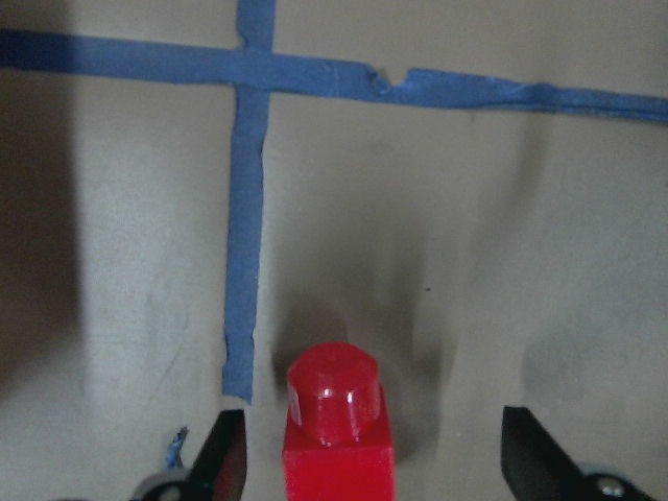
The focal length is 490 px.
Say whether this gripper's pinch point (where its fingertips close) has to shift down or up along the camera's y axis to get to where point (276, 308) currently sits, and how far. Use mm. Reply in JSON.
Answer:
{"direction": "up", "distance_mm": 39}

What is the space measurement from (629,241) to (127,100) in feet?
0.501

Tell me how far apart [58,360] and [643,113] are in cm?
19.5

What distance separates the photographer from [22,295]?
0.502ft

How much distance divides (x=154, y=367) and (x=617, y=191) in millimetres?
155

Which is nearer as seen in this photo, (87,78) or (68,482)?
(87,78)

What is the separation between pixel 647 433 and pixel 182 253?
0.555ft

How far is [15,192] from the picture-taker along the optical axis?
0.143 m

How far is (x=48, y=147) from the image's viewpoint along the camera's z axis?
13.9cm

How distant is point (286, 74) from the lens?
13.3 cm

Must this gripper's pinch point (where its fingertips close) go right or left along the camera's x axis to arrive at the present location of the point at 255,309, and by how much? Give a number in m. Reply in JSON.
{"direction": "left", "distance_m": 0.037}

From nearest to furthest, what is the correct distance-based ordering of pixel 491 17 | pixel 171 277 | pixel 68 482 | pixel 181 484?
pixel 181 484 < pixel 491 17 < pixel 171 277 < pixel 68 482

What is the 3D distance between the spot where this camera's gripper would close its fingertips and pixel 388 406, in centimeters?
0.9

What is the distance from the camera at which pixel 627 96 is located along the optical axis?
13.5cm

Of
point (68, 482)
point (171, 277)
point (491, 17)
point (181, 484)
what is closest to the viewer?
point (181, 484)

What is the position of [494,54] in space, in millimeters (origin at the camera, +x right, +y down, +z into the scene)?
(43, -53, 131)

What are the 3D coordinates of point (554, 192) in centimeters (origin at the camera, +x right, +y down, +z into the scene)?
(6.4, -1.7, 14.3)

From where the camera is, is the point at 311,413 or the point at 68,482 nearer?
the point at 311,413

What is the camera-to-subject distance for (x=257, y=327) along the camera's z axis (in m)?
0.156

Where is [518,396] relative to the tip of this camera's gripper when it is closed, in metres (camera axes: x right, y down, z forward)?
(0.050, -0.009, 0.003)

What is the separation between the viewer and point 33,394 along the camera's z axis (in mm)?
164

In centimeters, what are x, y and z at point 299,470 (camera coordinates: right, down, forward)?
(-1.0, 6.1, 13.5)

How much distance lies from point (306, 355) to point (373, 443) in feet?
0.103

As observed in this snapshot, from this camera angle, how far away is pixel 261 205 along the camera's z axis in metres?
0.144

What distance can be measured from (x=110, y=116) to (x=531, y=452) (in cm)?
14.6

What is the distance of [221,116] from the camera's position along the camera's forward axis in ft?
0.448

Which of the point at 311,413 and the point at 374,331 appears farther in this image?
the point at 374,331
